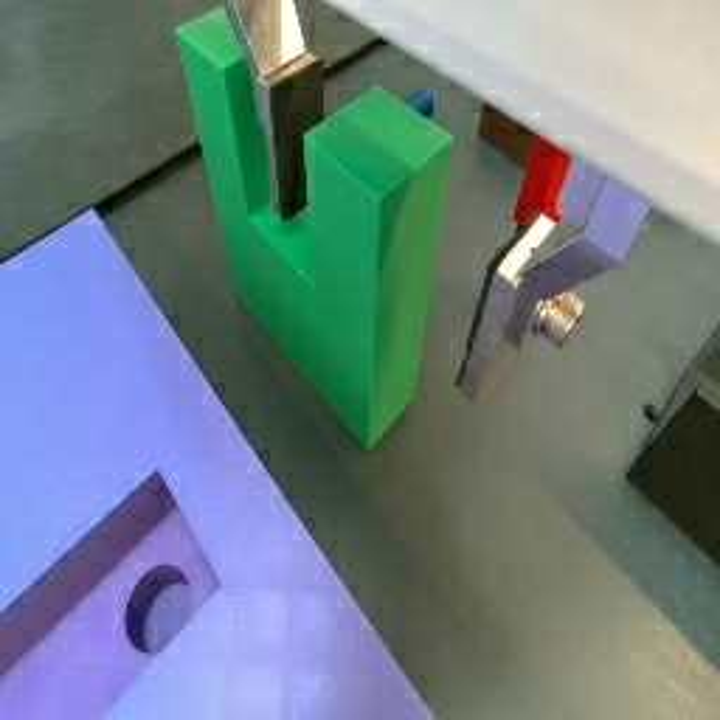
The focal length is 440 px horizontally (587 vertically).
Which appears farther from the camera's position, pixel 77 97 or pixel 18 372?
pixel 77 97

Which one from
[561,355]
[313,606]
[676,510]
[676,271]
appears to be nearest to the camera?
[313,606]

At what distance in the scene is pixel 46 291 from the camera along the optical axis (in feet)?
0.522

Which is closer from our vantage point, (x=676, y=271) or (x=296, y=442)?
(x=296, y=442)

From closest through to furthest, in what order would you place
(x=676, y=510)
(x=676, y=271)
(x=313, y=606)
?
(x=313, y=606)
(x=676, y=510)
(x=676, y=271)

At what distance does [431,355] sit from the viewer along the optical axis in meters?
0.213

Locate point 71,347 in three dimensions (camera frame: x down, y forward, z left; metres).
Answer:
(-0.004, 0.148, 0.095)

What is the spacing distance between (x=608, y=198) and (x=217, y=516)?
108 millimetres

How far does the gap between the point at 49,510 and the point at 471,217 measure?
227mm

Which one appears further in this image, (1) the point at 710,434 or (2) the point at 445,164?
(1) the point at 710,434

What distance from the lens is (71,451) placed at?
0.130m

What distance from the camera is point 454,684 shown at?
5.87 inches

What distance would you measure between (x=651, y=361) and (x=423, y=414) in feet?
0.377

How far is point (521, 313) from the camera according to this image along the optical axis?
4.28 inches

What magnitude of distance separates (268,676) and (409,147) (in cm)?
10.7

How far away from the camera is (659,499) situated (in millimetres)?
174

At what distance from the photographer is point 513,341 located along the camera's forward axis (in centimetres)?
11.6

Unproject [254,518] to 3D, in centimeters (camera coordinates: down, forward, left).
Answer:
(3.2, 12.1, 2.7)

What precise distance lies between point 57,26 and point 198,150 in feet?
0.279

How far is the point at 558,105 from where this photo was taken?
64mm

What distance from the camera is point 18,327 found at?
0.151 m

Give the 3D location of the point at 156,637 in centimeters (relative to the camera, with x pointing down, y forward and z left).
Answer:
(6.5, 13.8, 6.2)

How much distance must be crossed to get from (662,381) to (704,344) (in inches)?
1.26
